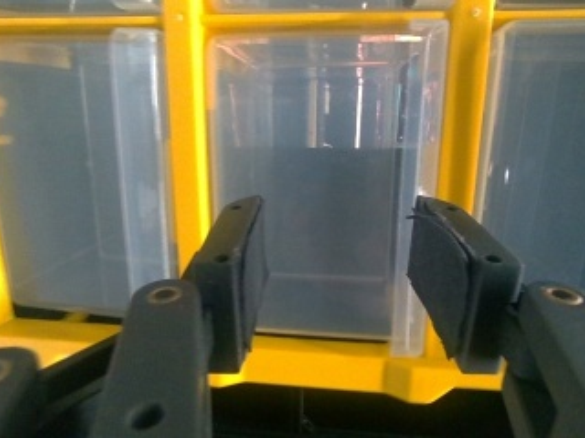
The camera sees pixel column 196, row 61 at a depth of 5.3in.
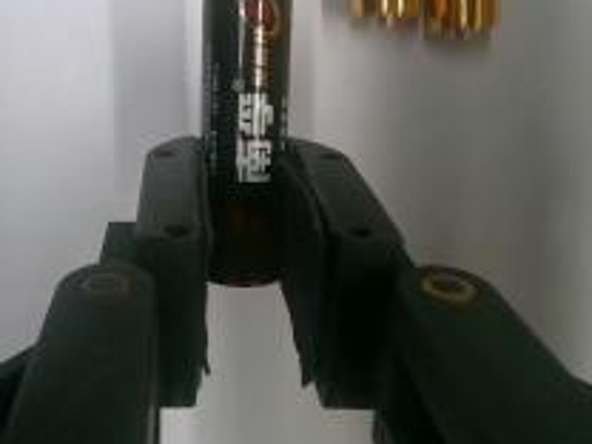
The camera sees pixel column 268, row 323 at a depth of 5.8in.
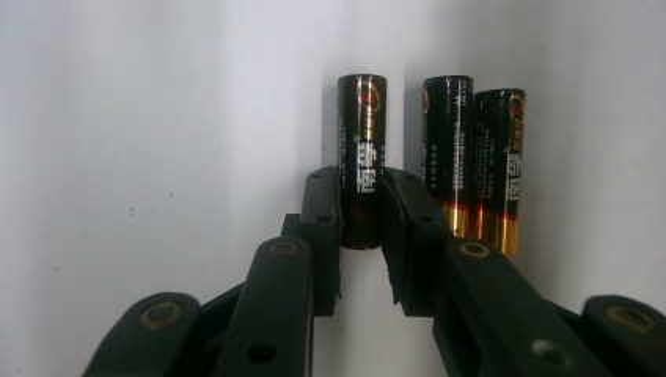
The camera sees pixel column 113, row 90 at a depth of 3.9in.
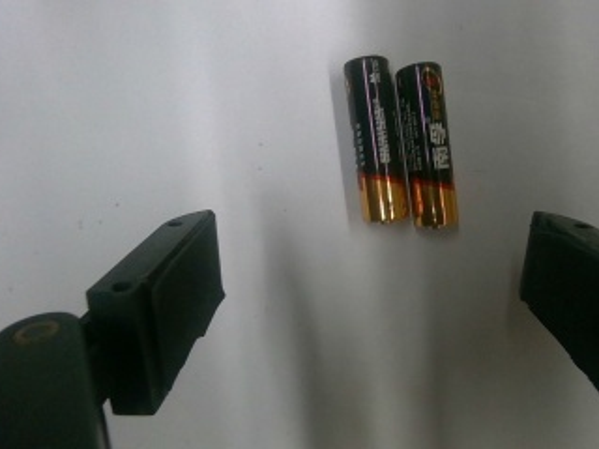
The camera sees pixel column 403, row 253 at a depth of 5.3in.
